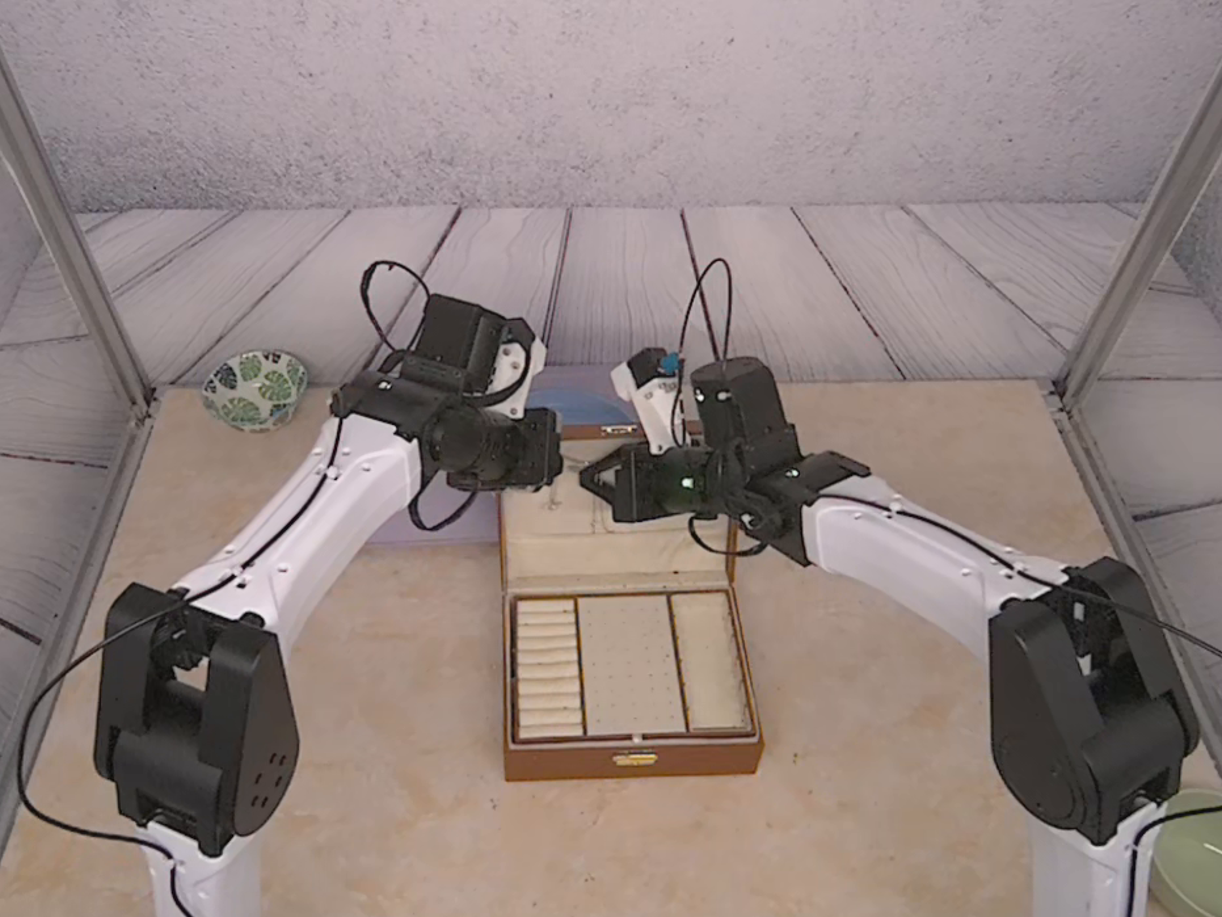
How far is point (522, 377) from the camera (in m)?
0.775
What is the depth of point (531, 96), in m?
0.988
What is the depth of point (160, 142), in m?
1.018
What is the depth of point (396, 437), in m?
0.635
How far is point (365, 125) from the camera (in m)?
1.009
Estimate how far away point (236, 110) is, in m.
0.993
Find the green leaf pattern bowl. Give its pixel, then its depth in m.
(253, 388), 1.218 m
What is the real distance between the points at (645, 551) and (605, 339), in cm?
34.1
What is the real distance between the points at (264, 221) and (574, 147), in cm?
35.4
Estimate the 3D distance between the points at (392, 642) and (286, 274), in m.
0.446
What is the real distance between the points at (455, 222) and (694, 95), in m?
0.289
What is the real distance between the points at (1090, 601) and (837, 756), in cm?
41.9
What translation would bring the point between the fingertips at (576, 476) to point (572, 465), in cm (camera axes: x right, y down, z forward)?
-0.4, -1.1, 0.0
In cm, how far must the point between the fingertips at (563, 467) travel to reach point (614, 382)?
9.5
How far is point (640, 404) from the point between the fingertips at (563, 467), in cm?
9.9
